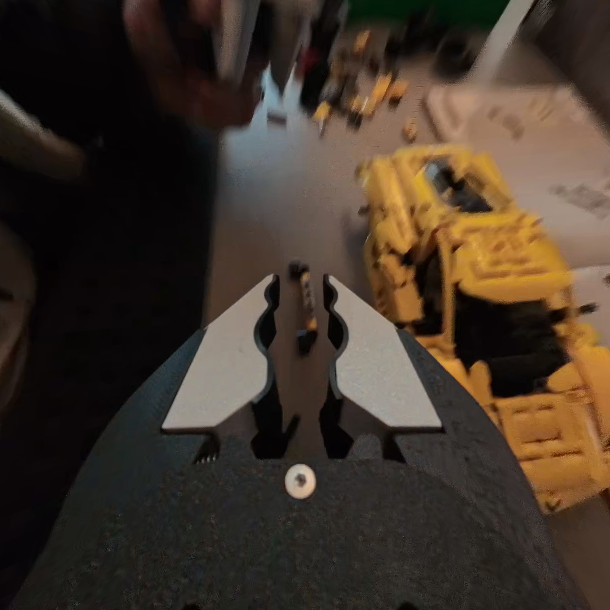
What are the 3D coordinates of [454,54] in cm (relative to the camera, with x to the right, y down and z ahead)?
(20.1, -33.8, 34.5)

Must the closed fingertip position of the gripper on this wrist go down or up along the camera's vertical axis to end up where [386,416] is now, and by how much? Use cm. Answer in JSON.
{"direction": "down", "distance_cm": 4.3}

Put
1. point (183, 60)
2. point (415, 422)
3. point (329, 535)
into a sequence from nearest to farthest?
point (329, 535) < point (415, 422) < point (183, 60)

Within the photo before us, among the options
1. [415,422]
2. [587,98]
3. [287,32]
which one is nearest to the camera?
[415,422]

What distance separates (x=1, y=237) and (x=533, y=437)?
1.248ft

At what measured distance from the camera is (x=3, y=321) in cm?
18.1

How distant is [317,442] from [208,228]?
191 mm

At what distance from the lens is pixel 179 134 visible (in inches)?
10.55

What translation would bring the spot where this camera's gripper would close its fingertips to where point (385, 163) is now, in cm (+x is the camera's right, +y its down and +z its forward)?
(6.7, -10.1, 5.7)

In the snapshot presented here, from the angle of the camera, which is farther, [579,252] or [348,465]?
[579,252]

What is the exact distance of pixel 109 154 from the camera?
23.0 cm

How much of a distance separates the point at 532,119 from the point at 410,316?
0.33 metres

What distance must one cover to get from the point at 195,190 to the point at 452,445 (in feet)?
0.83

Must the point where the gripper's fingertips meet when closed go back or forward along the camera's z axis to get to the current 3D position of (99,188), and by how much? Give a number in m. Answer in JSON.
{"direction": "forward", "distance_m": 0.061}

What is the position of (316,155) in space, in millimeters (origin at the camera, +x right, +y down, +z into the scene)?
(13, -162, 277)

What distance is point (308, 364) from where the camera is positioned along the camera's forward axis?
0.627ft

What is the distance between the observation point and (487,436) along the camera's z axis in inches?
2.40

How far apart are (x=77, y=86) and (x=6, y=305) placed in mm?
193

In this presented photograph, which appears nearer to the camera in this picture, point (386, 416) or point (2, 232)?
point (386, 416)

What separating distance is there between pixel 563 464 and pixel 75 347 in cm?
29.3

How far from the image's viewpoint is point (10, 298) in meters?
0.18

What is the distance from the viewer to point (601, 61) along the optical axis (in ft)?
1.02

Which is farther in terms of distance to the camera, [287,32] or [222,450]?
[287,32]

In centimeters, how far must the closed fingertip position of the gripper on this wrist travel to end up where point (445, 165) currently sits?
15.9

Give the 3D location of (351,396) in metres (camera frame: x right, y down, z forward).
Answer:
(0.013, 0.025, 0.070)

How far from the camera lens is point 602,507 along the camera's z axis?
16.3 centimetres

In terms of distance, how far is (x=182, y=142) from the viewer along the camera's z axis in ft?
0.81
